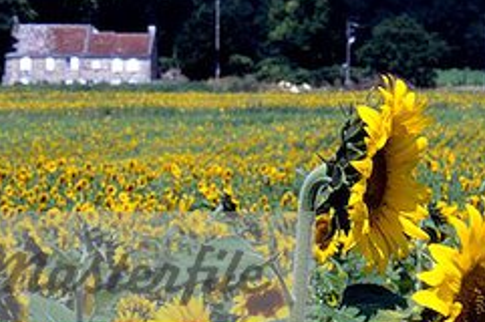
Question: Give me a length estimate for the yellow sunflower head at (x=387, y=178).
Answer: 0.9 feet

